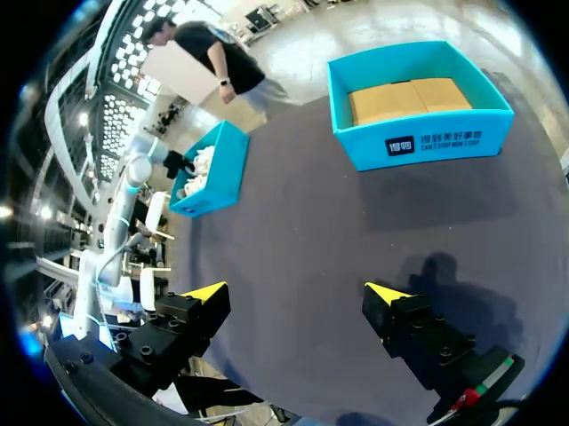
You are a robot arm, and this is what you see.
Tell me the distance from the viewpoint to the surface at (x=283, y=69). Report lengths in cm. 247.7 centimeters
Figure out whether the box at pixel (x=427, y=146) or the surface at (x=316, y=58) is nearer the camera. The box at pixel (x=427, y=146)
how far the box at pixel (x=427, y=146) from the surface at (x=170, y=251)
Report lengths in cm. 366.9 centimeters
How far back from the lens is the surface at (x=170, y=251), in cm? 280.2 centimeters
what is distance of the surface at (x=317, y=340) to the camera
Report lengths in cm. 34.8 centimeters
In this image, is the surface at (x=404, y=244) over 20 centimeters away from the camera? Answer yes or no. Yes
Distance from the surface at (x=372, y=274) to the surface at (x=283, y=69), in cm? 345.8 centimeters
